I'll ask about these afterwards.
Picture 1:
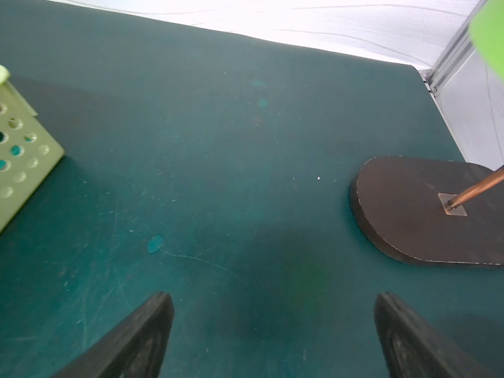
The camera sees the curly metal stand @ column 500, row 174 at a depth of 16.9 cm.
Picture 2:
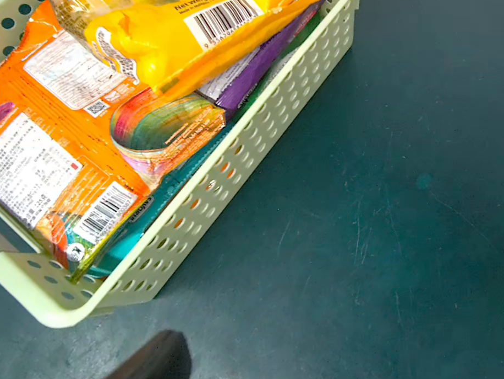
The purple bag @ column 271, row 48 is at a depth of 28.4 cm.
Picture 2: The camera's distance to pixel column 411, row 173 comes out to 30.0 cm.
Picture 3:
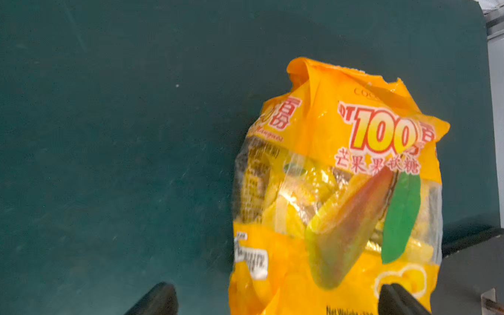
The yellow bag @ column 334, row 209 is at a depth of 12.8 cm.
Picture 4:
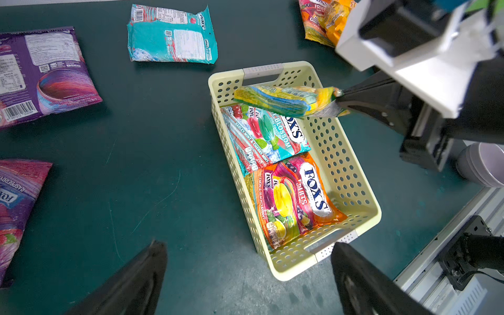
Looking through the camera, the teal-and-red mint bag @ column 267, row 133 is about 34.1 cm away.
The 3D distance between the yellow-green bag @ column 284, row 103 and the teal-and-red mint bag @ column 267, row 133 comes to 12.9 cm.
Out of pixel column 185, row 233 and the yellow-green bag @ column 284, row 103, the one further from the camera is pixel column 185, row 233.
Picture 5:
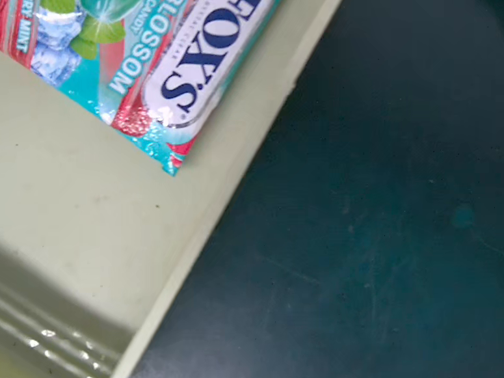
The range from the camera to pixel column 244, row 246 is 25.5 cm.
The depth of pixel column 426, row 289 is 25.3 cm.
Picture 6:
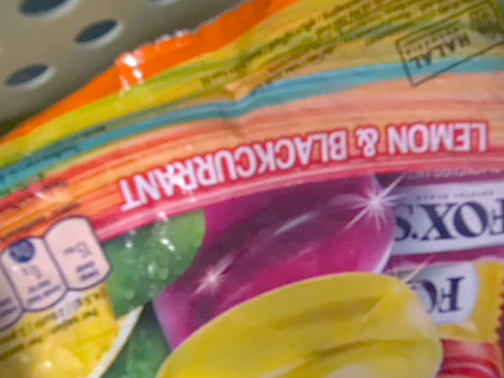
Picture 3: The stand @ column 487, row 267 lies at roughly 23.4 cm from the camera.
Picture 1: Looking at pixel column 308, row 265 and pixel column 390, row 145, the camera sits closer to pixel column 308, row 265.
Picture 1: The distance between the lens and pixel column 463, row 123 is 33.5 cm.
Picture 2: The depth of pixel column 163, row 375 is 10.3 cm.
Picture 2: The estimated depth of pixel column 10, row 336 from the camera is 34.6 cm.
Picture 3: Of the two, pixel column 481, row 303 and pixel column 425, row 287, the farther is pixel column 481, row 303.
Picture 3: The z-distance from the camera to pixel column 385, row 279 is 13.5 cm.
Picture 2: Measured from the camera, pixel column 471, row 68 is 31.0 cm away.
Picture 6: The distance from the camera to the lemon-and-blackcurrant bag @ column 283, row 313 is 9.0 cm.
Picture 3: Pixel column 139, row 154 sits 15.8 cm from the camera.
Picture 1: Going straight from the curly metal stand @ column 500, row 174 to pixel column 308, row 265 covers 18.8 cm.
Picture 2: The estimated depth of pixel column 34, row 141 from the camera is 30.5 cm.
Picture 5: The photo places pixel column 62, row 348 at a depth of 24.8 cm.
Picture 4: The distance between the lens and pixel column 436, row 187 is 44.8 cm.
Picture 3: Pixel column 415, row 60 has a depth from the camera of 23.9 cm.
